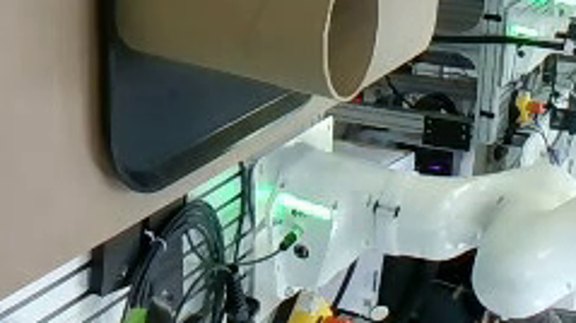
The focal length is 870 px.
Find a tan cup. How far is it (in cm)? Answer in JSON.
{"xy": [278, 22], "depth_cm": 50.1}
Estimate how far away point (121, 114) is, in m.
0.578
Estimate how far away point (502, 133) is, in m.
2.622
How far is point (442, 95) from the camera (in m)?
2.781
